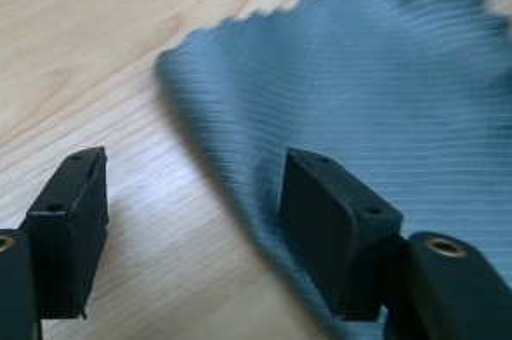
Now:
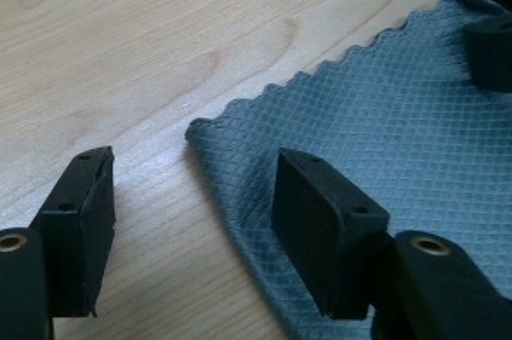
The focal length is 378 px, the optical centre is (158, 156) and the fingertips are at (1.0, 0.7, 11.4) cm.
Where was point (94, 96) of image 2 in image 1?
[71, 56]
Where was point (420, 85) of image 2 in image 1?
[368, 28]
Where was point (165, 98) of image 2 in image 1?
[134, 54]
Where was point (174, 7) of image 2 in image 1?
out of view
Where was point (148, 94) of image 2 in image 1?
[118, 52]
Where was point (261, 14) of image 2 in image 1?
out of view
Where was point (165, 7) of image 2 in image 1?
out of view
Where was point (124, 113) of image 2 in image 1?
[97, 69]
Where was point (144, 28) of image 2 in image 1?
[115, 0]
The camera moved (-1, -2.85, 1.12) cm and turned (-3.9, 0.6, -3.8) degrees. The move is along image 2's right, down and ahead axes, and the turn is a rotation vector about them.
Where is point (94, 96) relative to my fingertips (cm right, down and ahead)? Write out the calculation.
In image 1: (71, 56)
Lens distortion: small
With the camera's turn undone = (71, 56) rotated by (3.9, -0.6, 3.8) degrees = (73, 22)
Parallax in y = 22 − 96 = -74 px
Pixels from centre = 22 − 156 = -134 px
Depth = (focal length × move down − pixels from centre × move ahead) / parallax = (378 × (-2.85) − (-134) × 1.12) / (-74) = (-1077.3 − (-150.08)) / (-74) = -927.22 / (-74) = 12.5 cm
Right of the camera = (x − centre x) × depth / focal length = (94 − 158) × 12.5 / 378 = -2.1 cm
Down from the camera = (y − centre y) × depth / focal length = (96 − 156) × 12.5 / 378 = -2.0 cm
Offset = (right, down, depth) − fingertips = (-2.1, -2.0, 12.5) − (1.0, 0.7, 11.4) = (-3.1, -2.7, 1.1) cm
Between the fingers? no
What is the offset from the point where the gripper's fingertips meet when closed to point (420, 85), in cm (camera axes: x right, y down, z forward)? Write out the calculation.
In image 1: (368, 28)
Lens distortion: small
With the camera's turn undone = (368, 28) rotated by (3.9, -0.6, 3.8) degrees = (377, 14)
Parallax in y = 14 − 85 = -71 px
Pixels from centre = 14 − 156 = -142 px
Depth = (focal length × move down − pixels from centre × move ahead) / parallax = (378 × (-2.85) − (-142) × 1.12) / (-71) = (-1077.3 − (-159.04)) / (-71) = -918.26 / (-71) = 12.9 cm
Right of the camera = (x − centre x) × depth / focal length = (420 − 158) × 12.9 / 378 = 8.9 cm
Down from the camera = (y − centre y) × depth / focal length = (85 − 156) × 12.9 / 378 = -2.4 cm
Offset = (right, down, depth) − fingertips = (8.9, -2.4, 12.9) − (1.0, 0.7, 11.4) = (7.9, -3.1, 1.5) cm
Between the fingers? no
